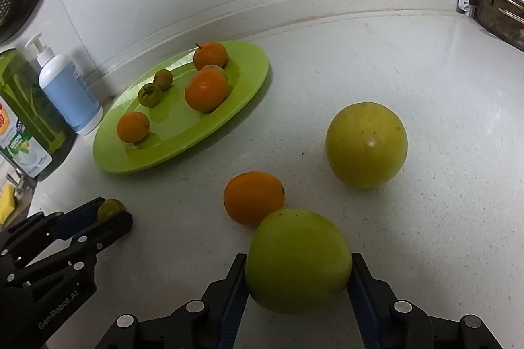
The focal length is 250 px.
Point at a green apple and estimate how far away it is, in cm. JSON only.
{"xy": [299, 260], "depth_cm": 9.1}
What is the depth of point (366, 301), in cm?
8.0
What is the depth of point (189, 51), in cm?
28.4
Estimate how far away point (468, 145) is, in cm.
16.4
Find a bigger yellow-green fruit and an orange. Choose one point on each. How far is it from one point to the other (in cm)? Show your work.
Bigger yellow-green fruit: pixel (366, 144), depth ≈ 12.4 cm
Orange: pixel (253, 196), depth ≈ 13.4 cm
Offset across the image ≈ 6.6 cm
Depth offset = 13.4 - 12.4 = 1.0 cm
Straight-line distance = √(offset across the image² + depth offset²) = √(6.6² + 1.0²) = 6.7 cm
